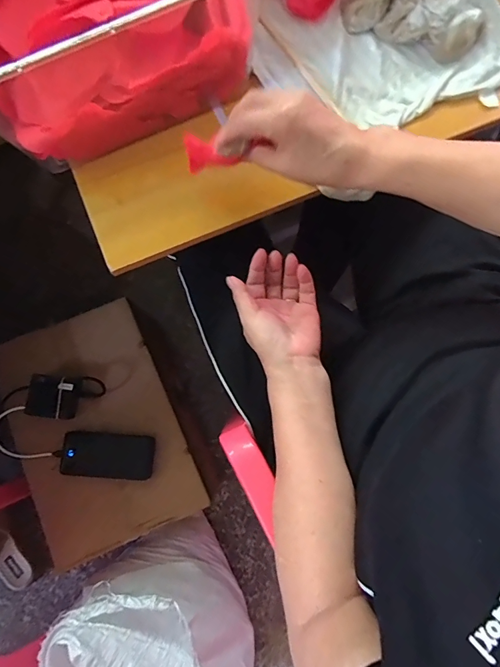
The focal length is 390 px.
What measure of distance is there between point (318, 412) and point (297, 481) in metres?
0.065

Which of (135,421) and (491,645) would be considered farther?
(135,421)

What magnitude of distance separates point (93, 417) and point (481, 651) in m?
0.675

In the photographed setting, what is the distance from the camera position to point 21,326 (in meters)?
0.825

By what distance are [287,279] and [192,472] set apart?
430mm

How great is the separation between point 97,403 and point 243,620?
18.50 inches

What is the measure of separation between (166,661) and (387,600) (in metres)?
0.497

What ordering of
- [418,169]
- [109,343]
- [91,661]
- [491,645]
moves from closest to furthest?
[491,645]
[418,169]
[91,661]
[109,343]

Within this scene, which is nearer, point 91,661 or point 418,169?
point 418,169

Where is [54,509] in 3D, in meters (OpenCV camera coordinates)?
(-0.326, 0.293, 0.646)

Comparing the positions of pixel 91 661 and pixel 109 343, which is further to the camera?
pixel 109 343

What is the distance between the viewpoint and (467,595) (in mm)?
167

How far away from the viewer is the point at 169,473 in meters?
0.694

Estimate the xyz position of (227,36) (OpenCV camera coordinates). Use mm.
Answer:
(-21, -284, 370)

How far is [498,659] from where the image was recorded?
0.146 meters

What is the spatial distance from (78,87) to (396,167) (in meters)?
0.323

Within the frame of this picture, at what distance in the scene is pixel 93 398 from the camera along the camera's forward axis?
722 mm

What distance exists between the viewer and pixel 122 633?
52.4cm

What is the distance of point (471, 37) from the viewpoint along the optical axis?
43.8 cm

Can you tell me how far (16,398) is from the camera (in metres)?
0.690

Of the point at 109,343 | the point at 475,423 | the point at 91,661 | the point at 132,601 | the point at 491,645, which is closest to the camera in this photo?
the point at 491,645

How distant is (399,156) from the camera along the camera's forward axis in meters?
0.323

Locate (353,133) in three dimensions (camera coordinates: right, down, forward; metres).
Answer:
(0.089, -0.173, 0.334)
